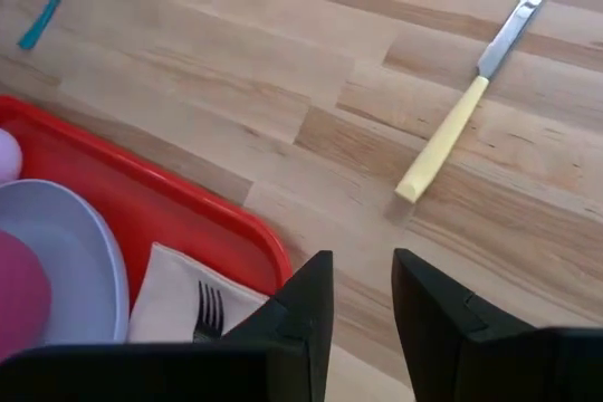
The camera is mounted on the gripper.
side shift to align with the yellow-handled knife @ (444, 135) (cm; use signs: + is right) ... 7.9
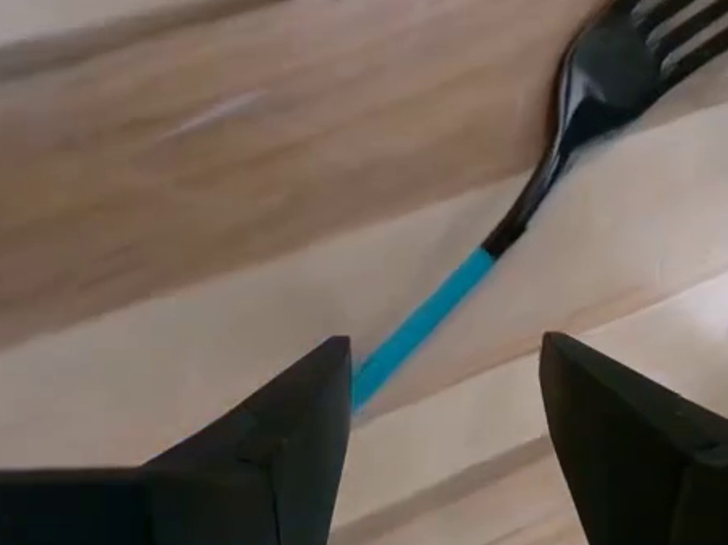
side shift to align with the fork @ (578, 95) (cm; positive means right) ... 2.6
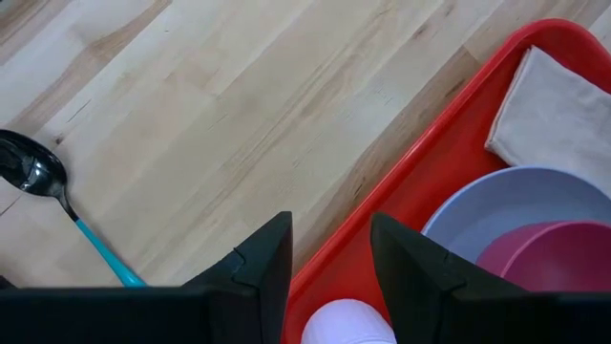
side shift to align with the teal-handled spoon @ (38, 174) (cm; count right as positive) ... -23.4
